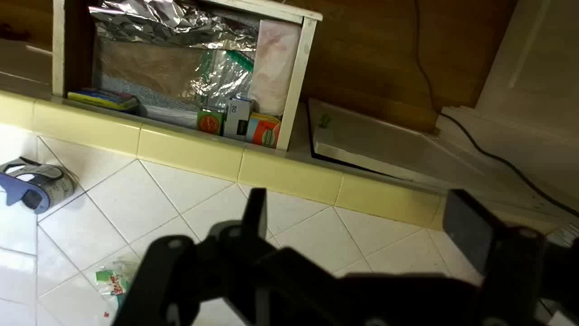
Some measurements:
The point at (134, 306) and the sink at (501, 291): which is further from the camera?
I don't see the sink anywhere in the frame.
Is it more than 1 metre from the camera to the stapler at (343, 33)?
I don't see the stapler anywhere in the frame.
Where in the image can you see the filled drawer?
(293, 81)
Depth check: which is nearer the camera, the point at (124, 177) or the point at (486, 117)?
The point at (124, 177)
